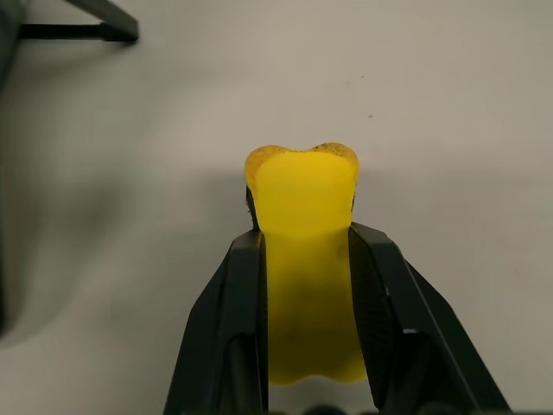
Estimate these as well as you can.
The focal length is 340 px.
For the point at (262,367) versus the point at (347,264), closer to the camera is the point at (262,367).
The additional distance from the camera to the point at (256,241), beyond the point at (202,347), is 2.6 cm.
Between the yellow eraser @ (302,186) and the point at (380,370), the more distant from the lens is the yellow eraser @ (302,186).
